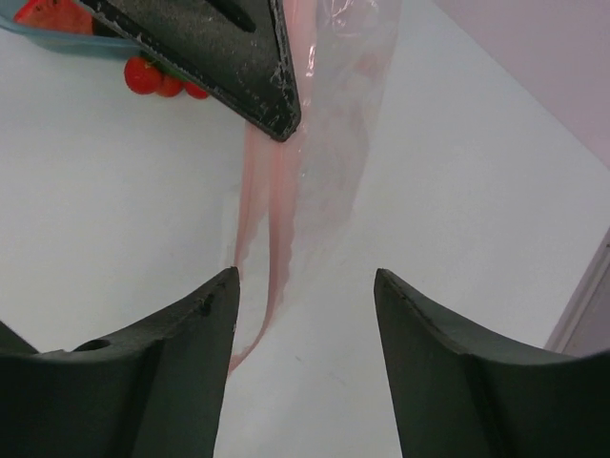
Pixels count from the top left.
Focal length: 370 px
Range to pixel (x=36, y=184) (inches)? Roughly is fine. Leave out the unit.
16
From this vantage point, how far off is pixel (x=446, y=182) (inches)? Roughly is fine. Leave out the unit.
21
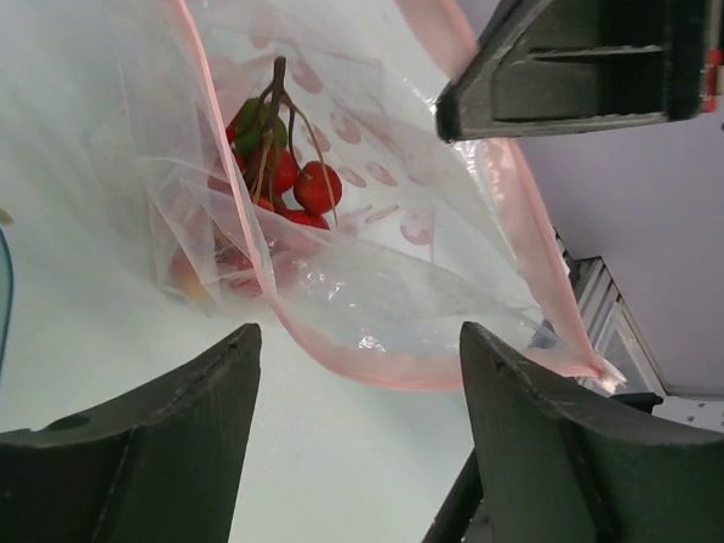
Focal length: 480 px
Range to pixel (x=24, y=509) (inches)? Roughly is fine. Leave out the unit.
2
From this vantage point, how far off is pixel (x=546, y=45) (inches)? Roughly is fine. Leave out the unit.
6
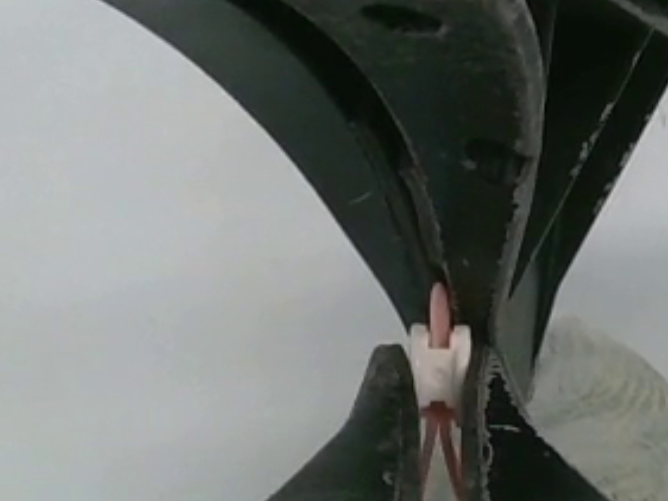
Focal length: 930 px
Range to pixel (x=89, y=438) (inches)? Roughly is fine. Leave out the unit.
20
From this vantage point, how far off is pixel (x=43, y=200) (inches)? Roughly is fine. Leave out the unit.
23
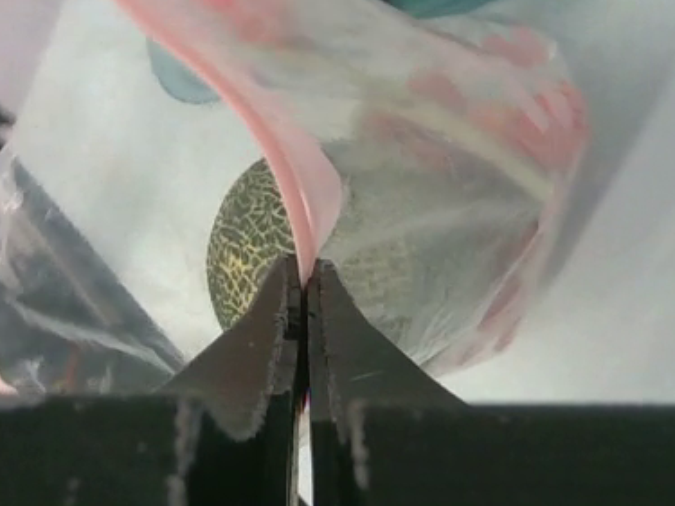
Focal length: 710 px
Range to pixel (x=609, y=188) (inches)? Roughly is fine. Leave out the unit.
16
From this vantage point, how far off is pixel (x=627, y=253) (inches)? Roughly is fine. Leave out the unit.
16
